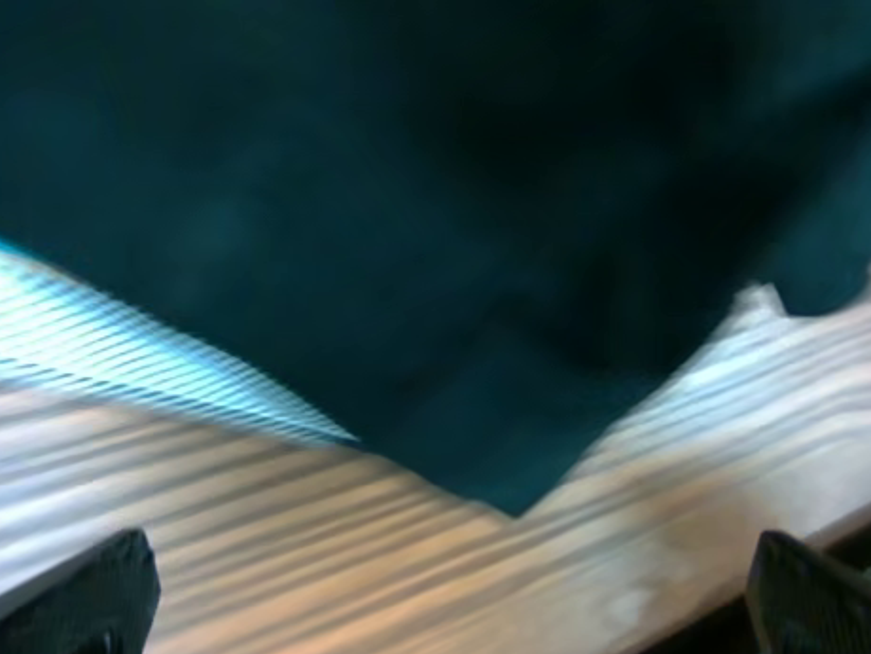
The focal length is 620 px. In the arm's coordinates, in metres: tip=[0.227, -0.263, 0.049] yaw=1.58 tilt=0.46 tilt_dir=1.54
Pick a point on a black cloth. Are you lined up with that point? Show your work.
Black cloth: pixel (417, 226)
Spot straight below the gripper: (337, 375)
Gap right in the image: about 0.020 m
Gap up in the image: about 0.033 m
Image right, in the arm's axes = (cos(yaw), sin(yaw)) = (cos(1.58), sin(1.58)) = (-0.009, 1.000)
Image up, in the arm's axes = (-sin(yaw), cos(yaw)) = (-1.000, -0.009)
Move = gap right * image right + gap up * image up = 0.020 * (-0.009, 1.000) + 0.033 * (-1.000, -0.009) = (-0.033, 0.020) m
New position = tip + move = (0.227, -0.263) + (-0.033, 0.020) = (0.194, -0.243) m
Distance to move = sqrt((-0.033)^2 + 0.020^2) = 0.039 m
Lined up (within 0.02 m)? 0.039 >= 0.02, so no
